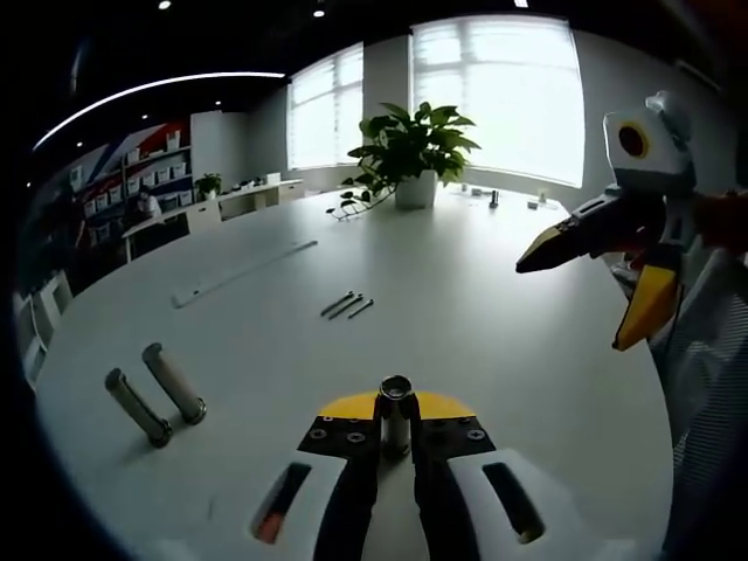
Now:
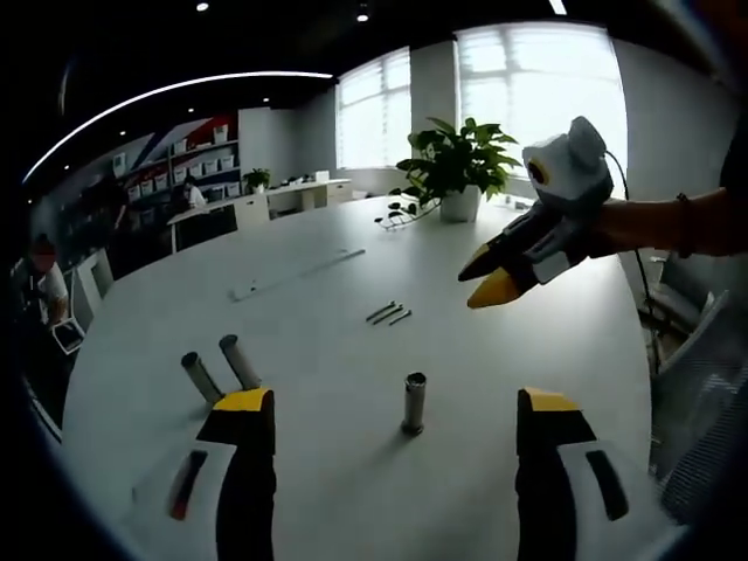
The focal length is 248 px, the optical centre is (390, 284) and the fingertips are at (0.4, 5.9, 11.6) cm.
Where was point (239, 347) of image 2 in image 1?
[165, 358]
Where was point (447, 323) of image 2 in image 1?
[412, 311]
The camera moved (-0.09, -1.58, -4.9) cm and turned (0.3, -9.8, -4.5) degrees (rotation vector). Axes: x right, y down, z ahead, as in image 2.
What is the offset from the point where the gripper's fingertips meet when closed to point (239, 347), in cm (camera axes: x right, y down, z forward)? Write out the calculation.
Match in image 1: (165, 358)
Lens distortion: too large to triangulate
Depth ≈ 18.0 cm
Right of the camera ≈ -13.0 cm
Down from the camera ≈ 5.4 cm
Offset = (right, down, depth) - fingertips = (-13.0, 5.4, 18.0) - (0.4, 5.9, 11.6) = (-13.4, -0.5, 6.4) cm
Is that point where the fingertips would close? no
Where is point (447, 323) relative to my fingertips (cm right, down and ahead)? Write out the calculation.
Match in image 1: (412, 311)
Lens distortion: too large to triangulate
Depth ≈ 30.8 cm
Right of the camera ≈ 7.3 cm
Down from the camera ≈ 4.9 cm
Offset = (right, down, depth) - fingertips = (7.3, 4.9, 30.8) - (0.4, 5.9, 11.6) = (6.9, -1.0, 19.2) cm
Is that point where the fingertips would close? no
